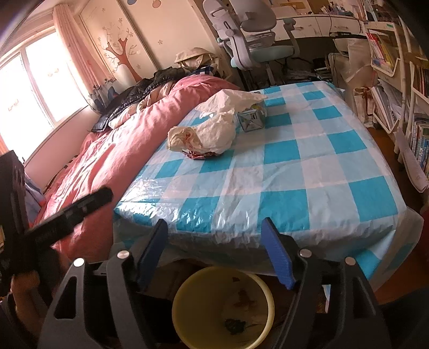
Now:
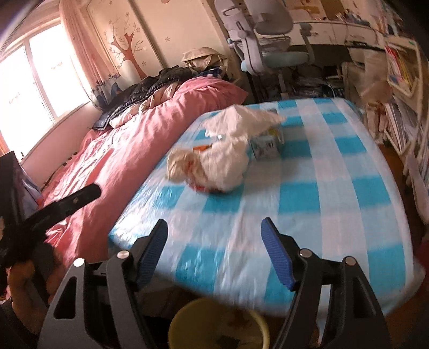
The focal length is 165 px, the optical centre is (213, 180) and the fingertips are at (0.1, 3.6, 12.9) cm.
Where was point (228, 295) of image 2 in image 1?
[224, 231]
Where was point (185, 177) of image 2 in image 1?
[184, 146]
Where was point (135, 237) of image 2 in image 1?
[140, 204]
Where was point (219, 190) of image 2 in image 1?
[212, 153]
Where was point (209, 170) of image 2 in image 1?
[203, 138]
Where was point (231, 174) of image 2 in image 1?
[222, 138]
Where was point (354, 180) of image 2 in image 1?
[329, 135]
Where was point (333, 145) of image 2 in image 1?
[311, 114]
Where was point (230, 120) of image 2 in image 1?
[219, 100]
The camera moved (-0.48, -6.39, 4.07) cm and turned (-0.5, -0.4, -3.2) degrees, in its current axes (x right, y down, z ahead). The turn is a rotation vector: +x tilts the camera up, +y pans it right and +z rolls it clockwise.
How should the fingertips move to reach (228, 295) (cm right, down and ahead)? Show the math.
Same point in image 1: (224, 231)
Lens distortion: too large to triangulate
Depth ≈ 14.4 cm
Right of the camera ≈ 1.6 cm
Down from the camera ≈ 12.3 cm
Offset = (right, down, depth) - fingertips = (1.6, 12.3, 14.4) - (0.1, 3.6, 12.9) = (1.5, 8.7, 1.5) cm
If I closed now, would that point be between the fingertips? no
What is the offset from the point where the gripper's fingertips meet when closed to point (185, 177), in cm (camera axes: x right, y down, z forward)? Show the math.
Same point in image 1: (184, 146)
Lens distortion: small
Corrected for the turn = (184, 146) rotated by (0.5, 0.4, 3.2) degrees = (187, 143)
Parallax in y = 143 - 177 = -34 px
Pixels from centre = 143 - 180 = -37 px
Depth = (focal length * move down - pixels from centre * move ahead) / parallax = (165 * (-6.39) - (-37) * 4.07) / (-34) = (-1054.35 - (-150.59)) / (-34) = -903.76 / (-34) = 26.6 cm
Right of the camera = (x - centre x) * depth / focal length = (185 - 213) * 26.6 / 165 = -4.5 cm
Down from the camera = (y - centre y) * depth / focal length = (177 - 180) * 26.6 / 165 = -0.5 cm
Offset = (right, down, depth) - fingertips = (-4.5, -0.5, 26.6) - (0.1, 3.6, 12.9) = (-4.6, -4.1, 13.7) cm
If I closed now, would that point be between the fingertips? no
